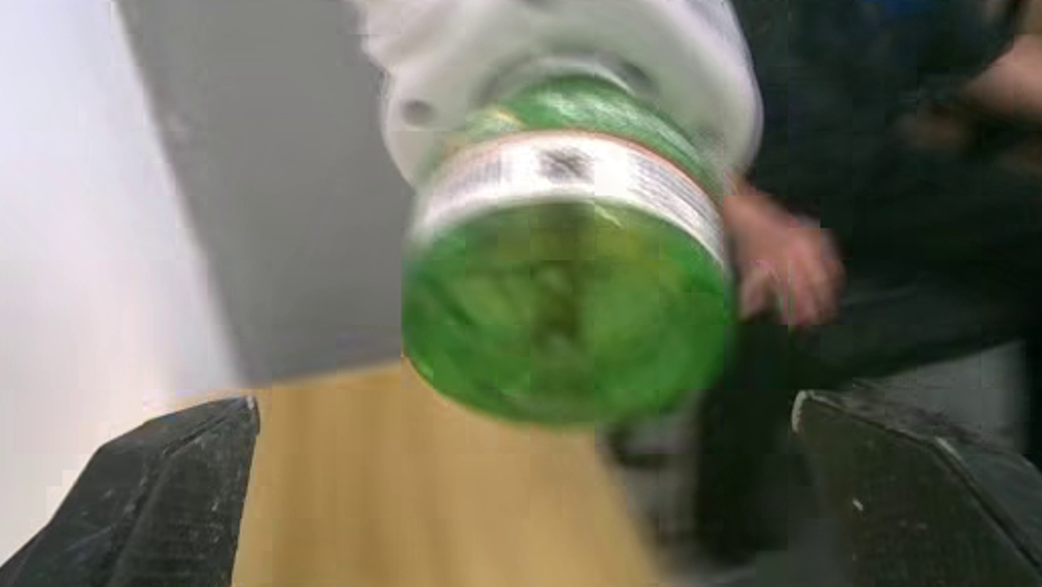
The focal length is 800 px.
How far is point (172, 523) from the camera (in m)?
0.074
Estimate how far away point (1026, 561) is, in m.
0.063
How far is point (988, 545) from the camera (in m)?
0.067
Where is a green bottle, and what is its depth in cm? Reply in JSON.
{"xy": [567, 271], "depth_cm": 10.2}
